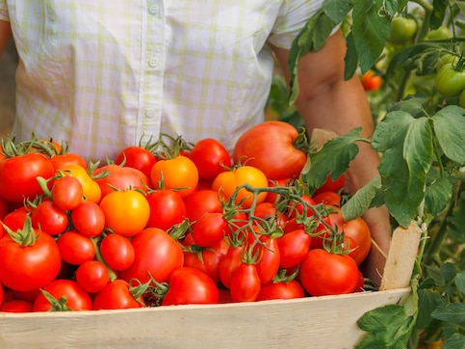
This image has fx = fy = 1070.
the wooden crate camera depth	107.7cm
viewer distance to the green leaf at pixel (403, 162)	106.8cm
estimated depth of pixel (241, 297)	109.5cm
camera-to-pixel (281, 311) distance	109.9cm
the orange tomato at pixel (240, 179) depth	121.2cm
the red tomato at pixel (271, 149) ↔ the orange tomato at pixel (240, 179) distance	7.3cm
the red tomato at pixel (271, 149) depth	126.1cm
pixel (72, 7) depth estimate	125.7cm
